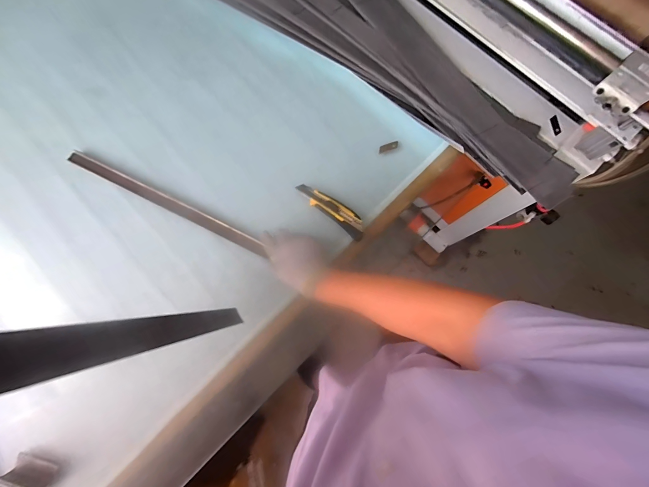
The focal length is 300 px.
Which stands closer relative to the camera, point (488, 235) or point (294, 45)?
point (294, 45)

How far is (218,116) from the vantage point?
664 millimetres

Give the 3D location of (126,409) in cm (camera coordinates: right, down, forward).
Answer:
(-34.9, 29.4, 53.1)

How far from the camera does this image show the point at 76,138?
65.8 cm

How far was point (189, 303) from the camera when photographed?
0.572 meters

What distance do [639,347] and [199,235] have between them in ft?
2.010

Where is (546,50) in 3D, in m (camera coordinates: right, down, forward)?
(0.398, -0.345, 0.539)

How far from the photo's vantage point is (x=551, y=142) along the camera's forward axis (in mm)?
650

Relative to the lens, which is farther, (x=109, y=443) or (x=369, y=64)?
(x=369, y=64)

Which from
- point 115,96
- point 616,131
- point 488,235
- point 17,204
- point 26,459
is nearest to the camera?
point 26,459

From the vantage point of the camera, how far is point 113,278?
58.1 cm

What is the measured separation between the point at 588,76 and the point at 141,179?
85.9cm

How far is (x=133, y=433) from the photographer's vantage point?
0.525m

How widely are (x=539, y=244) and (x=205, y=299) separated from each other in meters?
1.648

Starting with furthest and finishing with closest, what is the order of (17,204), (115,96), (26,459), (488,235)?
(488,235) > (115,96) > (17,204) > (26,459)

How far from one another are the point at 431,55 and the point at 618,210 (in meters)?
1.506

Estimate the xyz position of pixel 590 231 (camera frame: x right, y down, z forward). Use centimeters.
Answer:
(135.6, -5.9, 153.3)

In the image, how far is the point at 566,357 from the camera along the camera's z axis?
227 mm

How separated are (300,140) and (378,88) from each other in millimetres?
208

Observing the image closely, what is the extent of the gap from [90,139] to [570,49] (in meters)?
0.950

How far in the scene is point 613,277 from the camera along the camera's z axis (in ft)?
5.204

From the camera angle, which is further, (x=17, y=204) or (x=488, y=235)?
(x=488, y=235)

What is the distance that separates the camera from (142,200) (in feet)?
2.026
